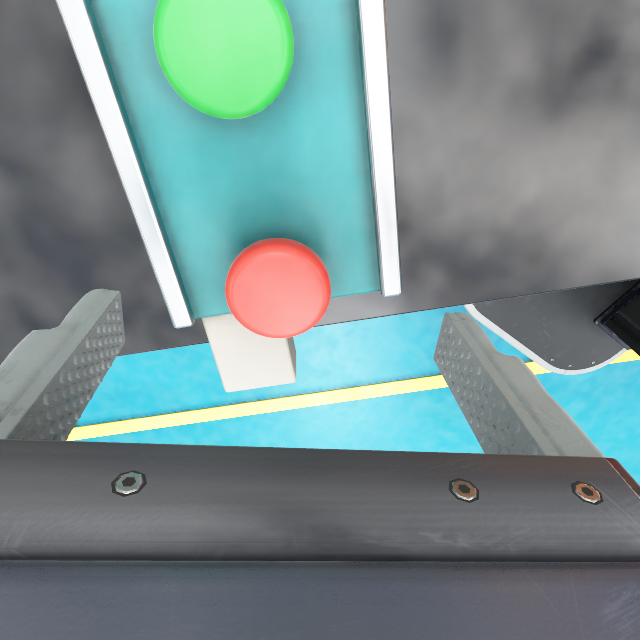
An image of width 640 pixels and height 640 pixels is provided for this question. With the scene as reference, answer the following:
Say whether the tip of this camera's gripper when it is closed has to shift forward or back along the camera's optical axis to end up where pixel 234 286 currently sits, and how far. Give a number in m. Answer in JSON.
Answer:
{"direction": "forward", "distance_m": 0.023}

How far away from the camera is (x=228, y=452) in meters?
0.07

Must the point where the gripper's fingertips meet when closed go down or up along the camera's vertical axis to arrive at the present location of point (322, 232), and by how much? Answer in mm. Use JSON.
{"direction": "up", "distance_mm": 41}

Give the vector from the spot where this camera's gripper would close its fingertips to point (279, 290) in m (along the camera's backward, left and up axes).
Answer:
(-0.024, 0.005, 0.014)

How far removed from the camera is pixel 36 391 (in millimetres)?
103

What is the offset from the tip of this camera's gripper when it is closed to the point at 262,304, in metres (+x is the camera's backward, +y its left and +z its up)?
(-0.027, 0.012, 0.009)

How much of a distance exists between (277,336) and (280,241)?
4.2 cm

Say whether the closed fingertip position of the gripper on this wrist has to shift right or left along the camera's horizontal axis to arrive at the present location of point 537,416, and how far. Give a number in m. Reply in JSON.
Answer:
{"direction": "right", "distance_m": 0.065}

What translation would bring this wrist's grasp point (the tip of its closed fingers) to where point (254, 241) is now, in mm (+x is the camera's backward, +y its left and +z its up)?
(-43, 18, 37)

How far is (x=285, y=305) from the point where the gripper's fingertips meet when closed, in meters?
0.03

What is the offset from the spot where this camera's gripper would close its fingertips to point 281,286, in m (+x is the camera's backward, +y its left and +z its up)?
(-0.024, 0.004, 0.016)

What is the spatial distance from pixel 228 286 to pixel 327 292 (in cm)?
4.0

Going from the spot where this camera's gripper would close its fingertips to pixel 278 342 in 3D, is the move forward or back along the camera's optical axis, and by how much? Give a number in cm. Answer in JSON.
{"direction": "forward", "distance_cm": 7.4}

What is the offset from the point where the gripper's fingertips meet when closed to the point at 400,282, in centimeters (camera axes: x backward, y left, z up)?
(-4.9, -4.9, 2.0)

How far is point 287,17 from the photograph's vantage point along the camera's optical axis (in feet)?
0.47

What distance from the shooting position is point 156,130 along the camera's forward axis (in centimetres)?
18.1

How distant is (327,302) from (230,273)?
0.04m

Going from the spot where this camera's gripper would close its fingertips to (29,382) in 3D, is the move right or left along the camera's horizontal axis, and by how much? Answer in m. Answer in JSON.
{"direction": "left", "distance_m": 0.054}

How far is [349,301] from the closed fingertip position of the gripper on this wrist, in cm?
10.3

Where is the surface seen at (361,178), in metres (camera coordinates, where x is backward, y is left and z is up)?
(-0.194, -0.017, 0.060)
